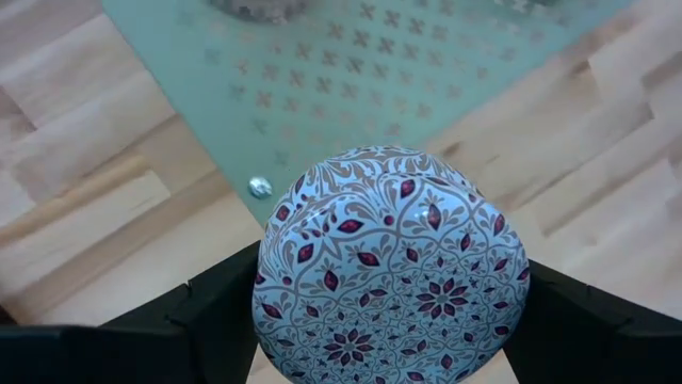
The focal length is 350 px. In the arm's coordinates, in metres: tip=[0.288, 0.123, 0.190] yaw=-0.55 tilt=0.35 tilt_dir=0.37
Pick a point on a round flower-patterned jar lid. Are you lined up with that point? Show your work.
Round flower-patterned jar lid: pixel (391, 287)
Going straight down, the gripper lands at: (375, 255)
Offset right in the image ≈ -0.008 m (measured parallel to the ground, though from here the point appears right of the landing spot)
Offset up in the image ≈ 0.003 m
Image right, in the arm's axes = (cos(yaw), sin(yaw)) = (cos(-0.55), sin(-0.55)) = (0.853, -0.523)
Image up, in the arm's axes = (-sin(yaw), cos(yaw)) = (0.523, 0.853)
Move = offset right * image right + offset up * image up = -0.008 * (0.853, -0.523) + 0.003 * (0.523, 0.853) = (-0.005, 0.007) m
Goal = tip + move = (0.288, 0.123) + (-0.005, 0.007) = (0.283, 0.130) m
Length of the move = sqrt((-0.005)^2 + 0.007^2) = 0.009 m
Lined up (within 0.02 m)? 0.009 < 0.02, so yes
